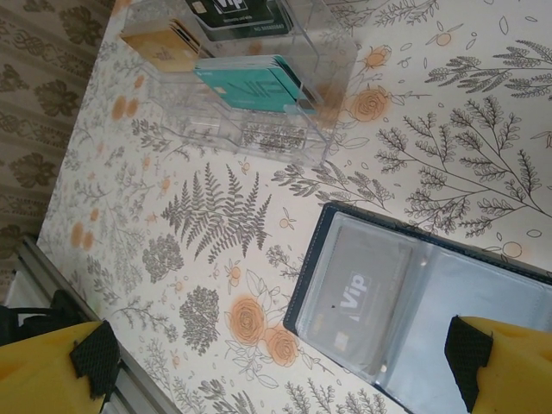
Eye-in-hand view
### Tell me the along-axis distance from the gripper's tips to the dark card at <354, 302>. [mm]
108 millimeters.

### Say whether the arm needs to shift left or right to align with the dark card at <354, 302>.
Right.

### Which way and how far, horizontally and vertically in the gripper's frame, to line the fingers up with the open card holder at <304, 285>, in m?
0.019 meters right, 0.091 meters down.

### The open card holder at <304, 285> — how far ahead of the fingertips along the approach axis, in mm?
137 millimeters.

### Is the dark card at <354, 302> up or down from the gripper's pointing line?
Down.

